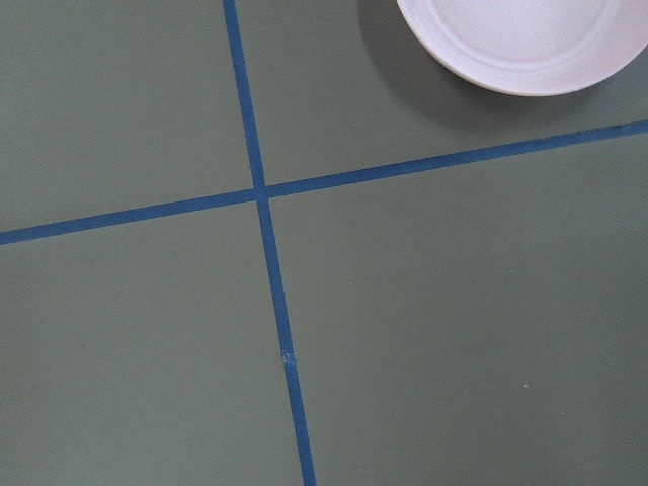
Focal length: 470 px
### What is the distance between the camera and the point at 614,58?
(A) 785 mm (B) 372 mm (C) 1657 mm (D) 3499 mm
(B)

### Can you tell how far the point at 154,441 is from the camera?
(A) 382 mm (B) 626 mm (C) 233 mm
(A)

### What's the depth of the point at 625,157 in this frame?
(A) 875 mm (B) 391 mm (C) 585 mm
(B)

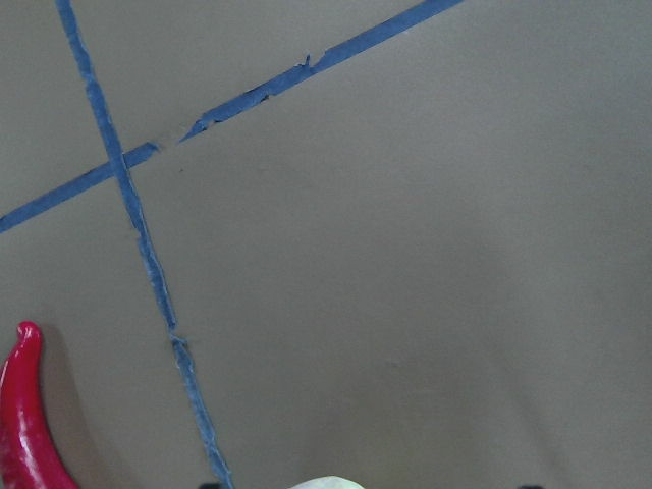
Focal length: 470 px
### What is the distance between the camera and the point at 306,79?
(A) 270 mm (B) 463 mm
(A)

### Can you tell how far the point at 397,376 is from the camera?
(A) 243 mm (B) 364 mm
(A)

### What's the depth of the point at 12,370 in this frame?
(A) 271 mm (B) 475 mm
(A)

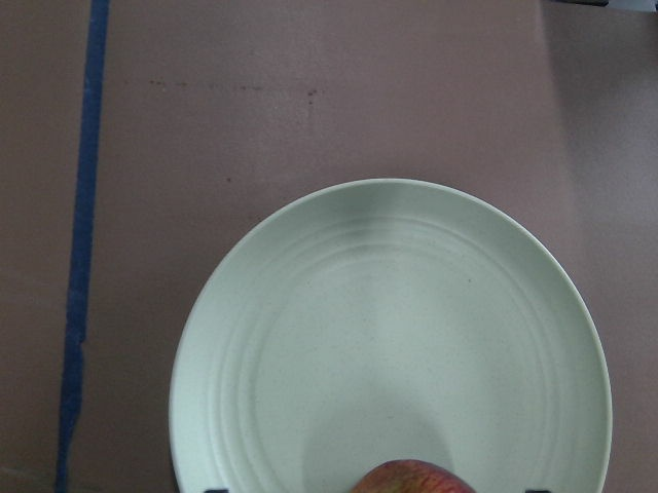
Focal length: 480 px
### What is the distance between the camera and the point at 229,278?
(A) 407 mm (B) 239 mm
(B)

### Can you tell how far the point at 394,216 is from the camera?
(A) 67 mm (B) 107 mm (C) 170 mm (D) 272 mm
(D)

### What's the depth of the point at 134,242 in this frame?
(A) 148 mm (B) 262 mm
(B)

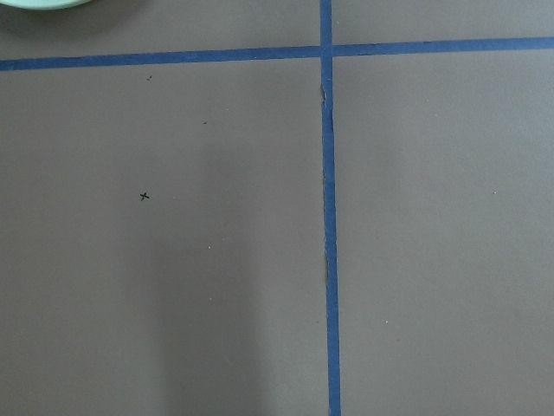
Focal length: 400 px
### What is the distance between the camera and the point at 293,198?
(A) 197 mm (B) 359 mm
(B)

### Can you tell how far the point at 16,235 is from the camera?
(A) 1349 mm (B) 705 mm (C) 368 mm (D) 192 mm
(C)

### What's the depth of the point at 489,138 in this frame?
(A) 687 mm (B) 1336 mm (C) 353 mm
(C)

